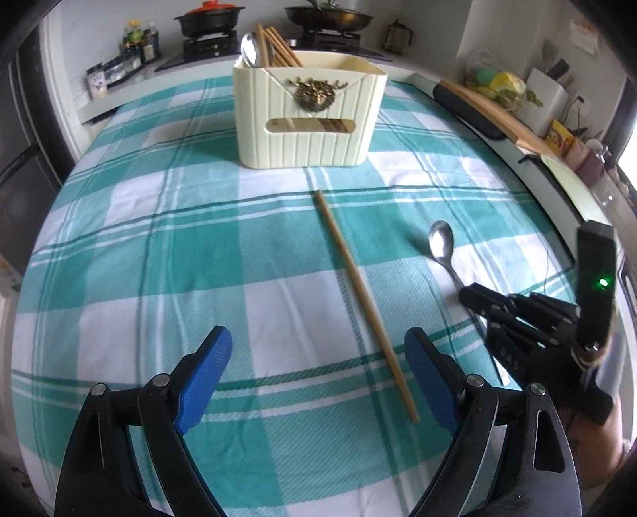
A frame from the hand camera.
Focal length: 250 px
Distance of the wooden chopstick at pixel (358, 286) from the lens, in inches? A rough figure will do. 8
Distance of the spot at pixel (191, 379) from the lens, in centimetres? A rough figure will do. 7
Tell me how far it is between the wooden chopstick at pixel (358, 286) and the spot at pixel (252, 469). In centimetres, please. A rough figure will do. 16
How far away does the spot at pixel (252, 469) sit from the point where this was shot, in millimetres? 117
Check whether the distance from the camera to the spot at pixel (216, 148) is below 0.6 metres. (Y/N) Y
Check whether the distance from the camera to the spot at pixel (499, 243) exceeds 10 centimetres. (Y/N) Y
